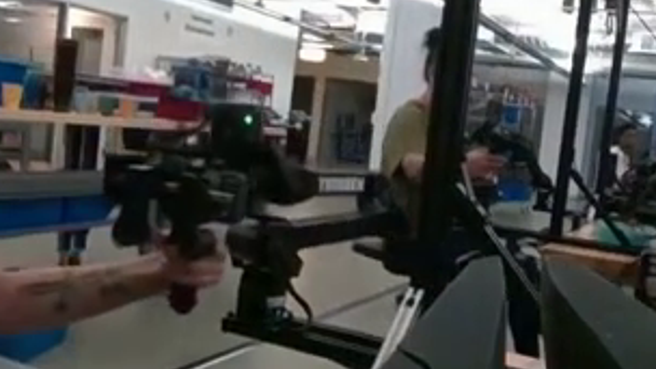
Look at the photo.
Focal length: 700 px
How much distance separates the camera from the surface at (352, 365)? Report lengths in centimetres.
86.7

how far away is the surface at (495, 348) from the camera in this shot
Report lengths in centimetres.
7.3

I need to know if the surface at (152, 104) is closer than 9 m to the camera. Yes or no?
Yes

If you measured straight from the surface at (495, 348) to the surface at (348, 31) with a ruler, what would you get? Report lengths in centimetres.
574.9

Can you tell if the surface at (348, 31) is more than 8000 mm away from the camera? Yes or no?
No

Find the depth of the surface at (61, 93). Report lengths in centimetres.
381.9

